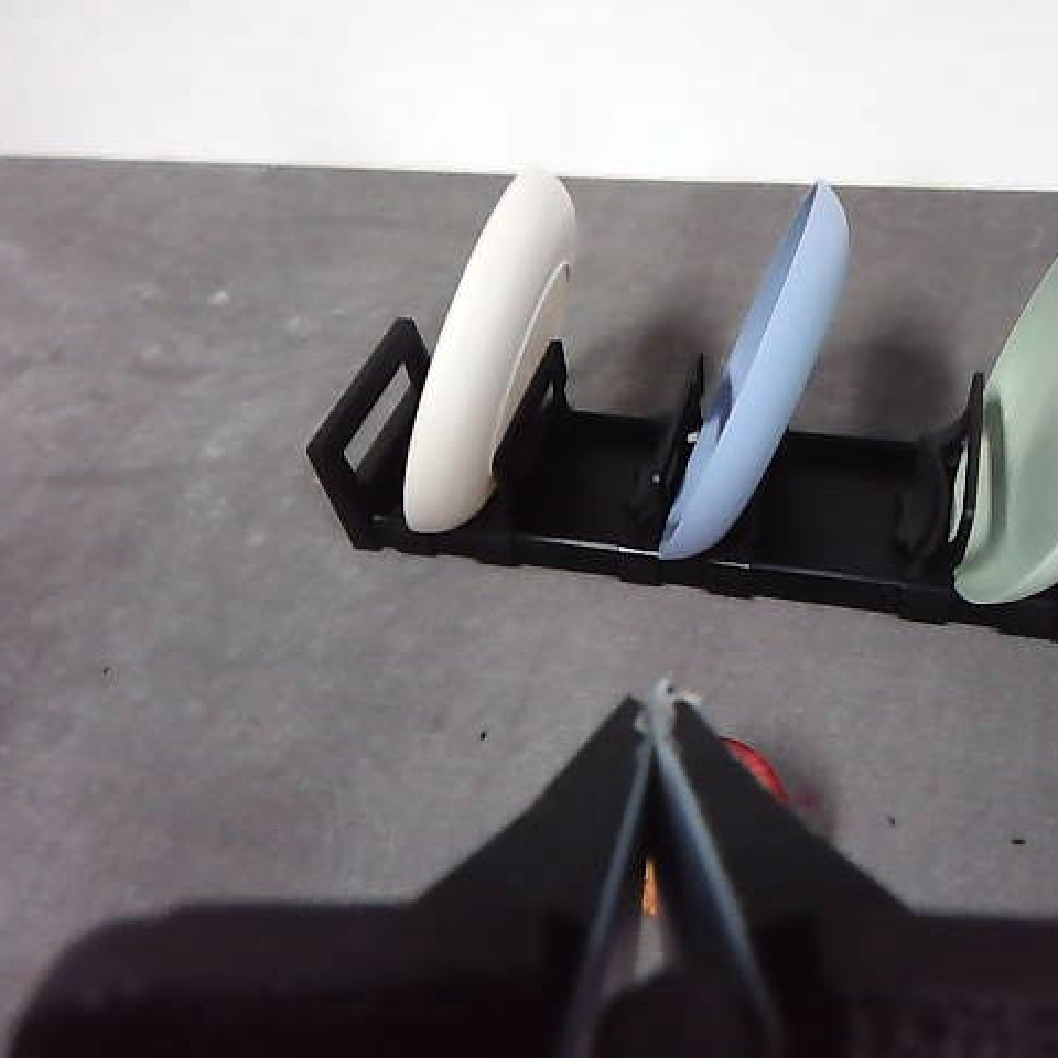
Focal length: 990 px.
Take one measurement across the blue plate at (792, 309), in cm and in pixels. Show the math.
True size ≈ 17.3 cm
Edge pixels: (689, 556), (838, 200)
Apparent size = √((838 - 689)² + (556 - 200)²) = 386 px
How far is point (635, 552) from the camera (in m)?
0.526
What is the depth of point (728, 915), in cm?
8.1
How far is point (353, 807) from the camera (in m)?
0.465
